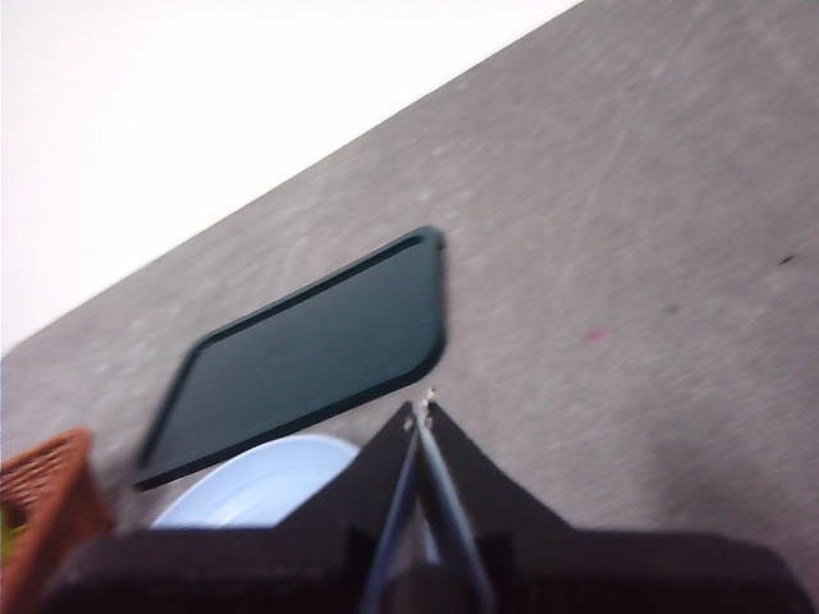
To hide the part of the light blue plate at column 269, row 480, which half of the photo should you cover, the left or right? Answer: left
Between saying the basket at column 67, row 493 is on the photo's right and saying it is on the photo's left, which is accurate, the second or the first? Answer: the second
